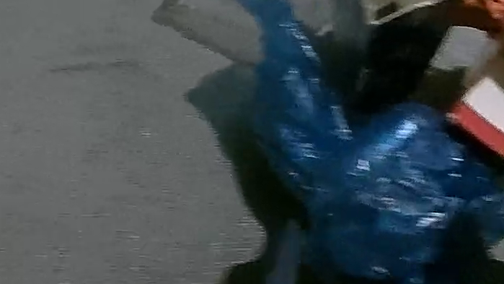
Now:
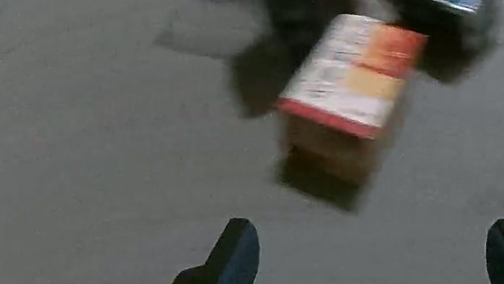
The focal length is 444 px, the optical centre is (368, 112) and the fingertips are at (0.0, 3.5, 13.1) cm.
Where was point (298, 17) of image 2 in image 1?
[404, 55]
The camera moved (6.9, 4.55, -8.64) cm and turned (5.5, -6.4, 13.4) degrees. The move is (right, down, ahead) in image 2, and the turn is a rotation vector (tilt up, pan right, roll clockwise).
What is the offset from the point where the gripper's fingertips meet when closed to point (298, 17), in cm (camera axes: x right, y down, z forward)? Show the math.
Match in image 1: (404, 55)
Lens distortion: small
With the camera's turn undone = (404, 55) rotated by (-5.5, 6.4, -13.4) degrees = (444, 84)
Disparity in x = 444 - 298 = 146 px
Pixels from centre = 444 - 368 = 76 px
Depth = (focal length × move right - pixels from centre × move ahead) / disparity = (444 × 6.9 - 76 × (-8.64)) / 146 = (3063.6 - (-656.64)) / 146 = 3720.24 / 146 = 25.5 cm
Right of the camera ≈ -4.1 cm
Down from the camera ≈ -5.6 cm
Offset = (right, down, depth) - fingertips = (-4.1, -5.6, 25.5) - (0.0, 3.5, 13.1) = (-4.1, -9.1, 12.4) cm
Between the fingers? no
